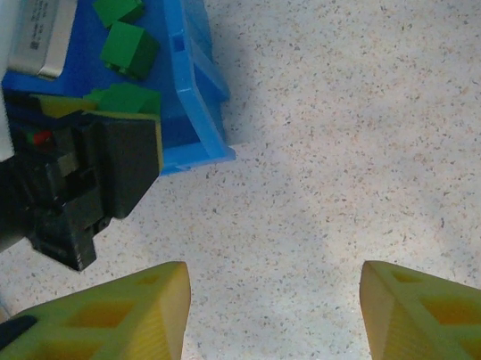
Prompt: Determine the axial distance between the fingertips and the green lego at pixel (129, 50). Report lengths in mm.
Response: Approx. 242 millimeters.

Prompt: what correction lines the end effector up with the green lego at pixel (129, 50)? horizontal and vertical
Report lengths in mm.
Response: The offset is 124 millimeters to the left and 16 millimeters up.

